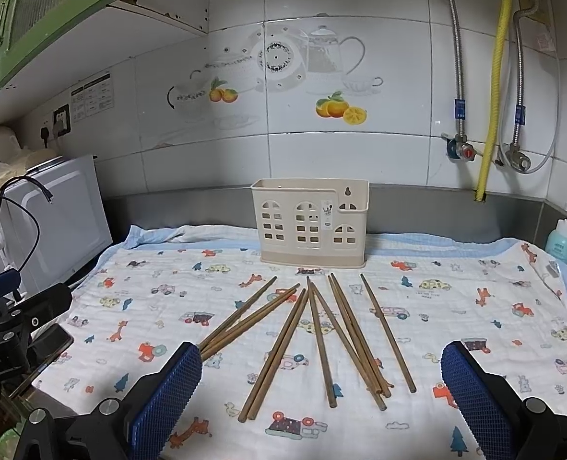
(1) Tell me how far into the scene the cloth @ 488,319 sits, measured from the camera. Give it in centimeters. A rough figure will do.
Solution: 33
(2) What's the distance to the spot at 192,307 from the camera position? Give it in centimeters. A rough figure will do.
Solution: 43
(3) What's the distance from my viewpoint to the cream plastic holder @ 310,230? Give it in centimeters. A rough figure will do.
Solution: 49
(4) Check whether the distance from the camera to the spot at 333,335 is below 84 cm.
Solution: yep
(5) What's the depth of the spot at 403,69 in this frame? Give it in centimeters. A rough figure will do.
Solution: 49
(6) Tell me if the spot at 510,176 is beyond 93 cm from the camera.
Solution: nope
